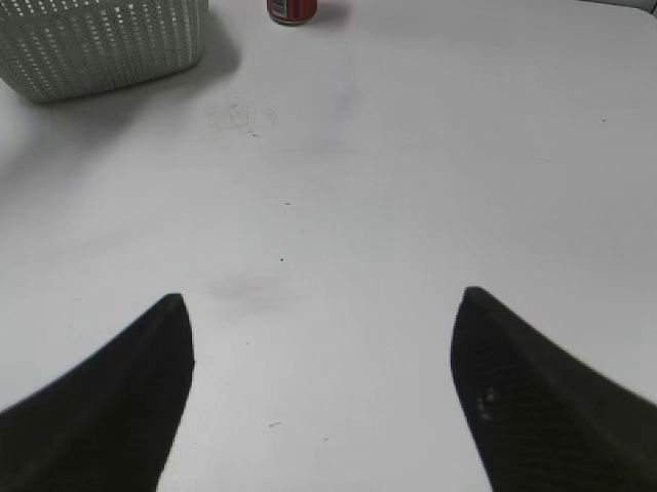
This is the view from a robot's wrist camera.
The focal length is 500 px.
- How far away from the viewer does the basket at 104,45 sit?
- Around 418 millimetres.
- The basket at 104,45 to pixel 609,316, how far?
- Around 438 millimetres.
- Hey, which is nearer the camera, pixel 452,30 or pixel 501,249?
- Pixel 501,249.
